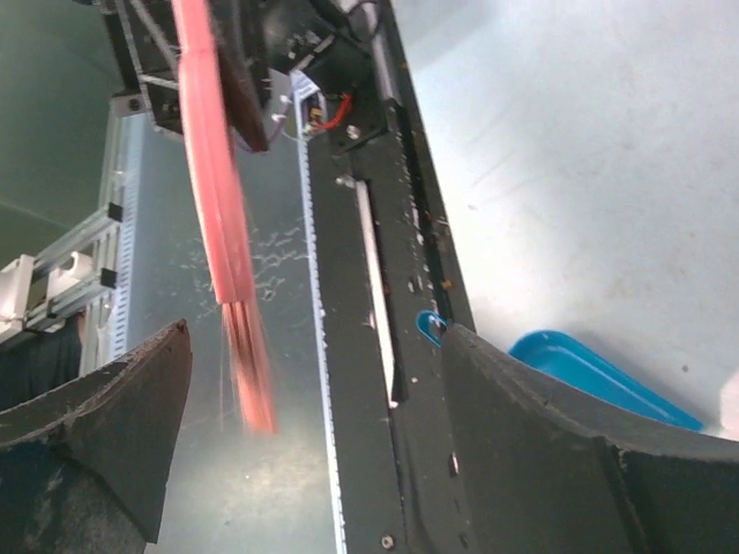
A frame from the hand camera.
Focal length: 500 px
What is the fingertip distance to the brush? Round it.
Around 5 cm.
